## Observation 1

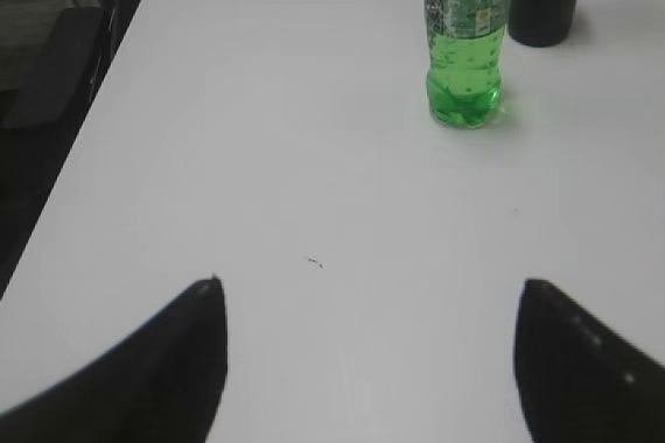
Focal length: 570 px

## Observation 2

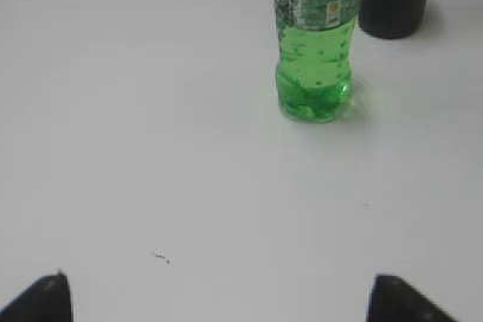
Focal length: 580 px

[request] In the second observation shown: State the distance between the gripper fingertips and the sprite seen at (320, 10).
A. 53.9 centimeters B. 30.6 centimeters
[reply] B
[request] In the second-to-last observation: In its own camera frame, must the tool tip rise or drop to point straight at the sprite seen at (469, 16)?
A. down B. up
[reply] B
